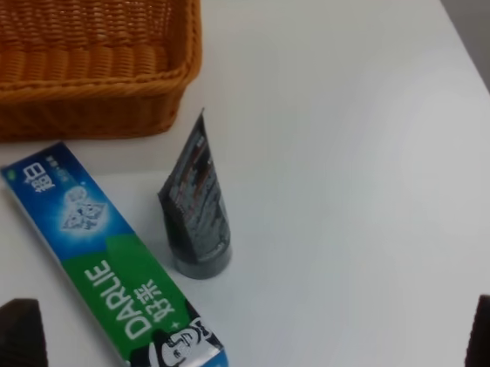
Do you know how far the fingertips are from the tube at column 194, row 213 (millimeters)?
The distance separating the tube at column 194, row 213 from the fingertips is 235mm.
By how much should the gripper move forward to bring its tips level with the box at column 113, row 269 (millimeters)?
Projected onto the approach axis, the distance from the fingertips to the box at column 113, row 269 comes to 232mm.
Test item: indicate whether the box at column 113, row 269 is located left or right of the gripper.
To reach the box at column 113, row 269, the hand has to go left.
